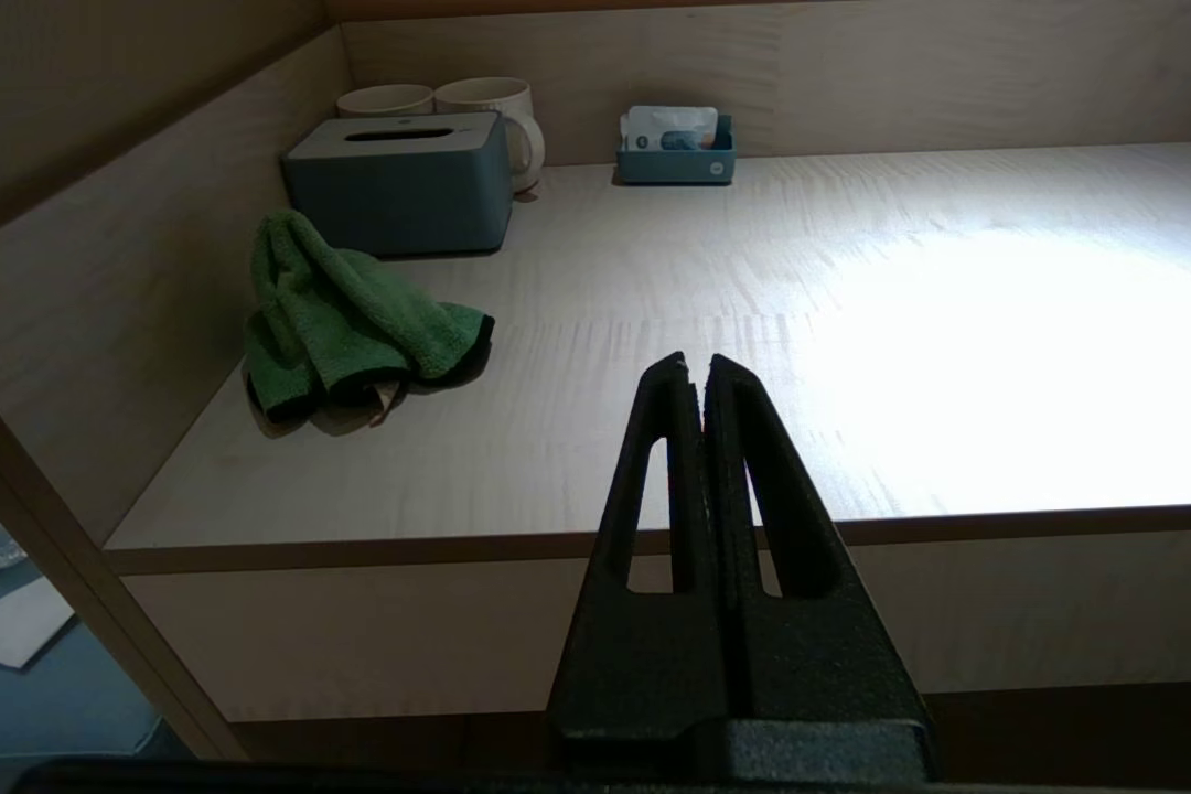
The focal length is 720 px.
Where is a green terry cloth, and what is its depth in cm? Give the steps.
Position in the image: (349, 332)
Opposite edges: (305, 415), (385, 267)
Apparent span = √((385 - 305)² + (415 - 267)²) = 168 px
Physical span ≈ 10.5 cm
Distance = focal length × physical span / apparent span = 720 × 10.5 / 168 = 45.0 cm
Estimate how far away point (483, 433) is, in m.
0.42
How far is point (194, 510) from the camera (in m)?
0.38
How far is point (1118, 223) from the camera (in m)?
0.62
